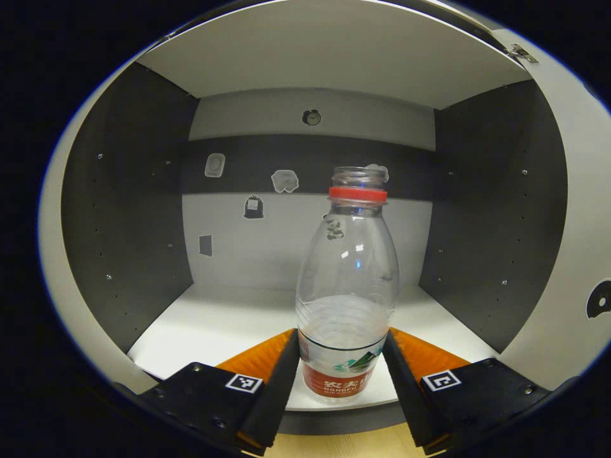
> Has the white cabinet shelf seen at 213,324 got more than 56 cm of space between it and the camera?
No.
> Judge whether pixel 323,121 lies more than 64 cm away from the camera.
No.
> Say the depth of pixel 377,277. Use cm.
9.2
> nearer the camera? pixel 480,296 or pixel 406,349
pixel 406,349
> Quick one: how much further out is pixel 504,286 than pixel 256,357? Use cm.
6.1
